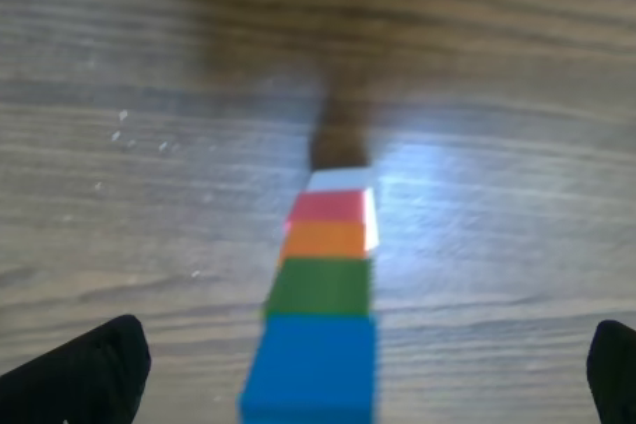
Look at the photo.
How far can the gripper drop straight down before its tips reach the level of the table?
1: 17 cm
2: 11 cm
2
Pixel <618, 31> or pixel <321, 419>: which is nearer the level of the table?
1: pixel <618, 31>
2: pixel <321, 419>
1
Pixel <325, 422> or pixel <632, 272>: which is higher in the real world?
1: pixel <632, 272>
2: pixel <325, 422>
2
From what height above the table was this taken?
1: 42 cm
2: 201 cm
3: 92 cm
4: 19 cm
4
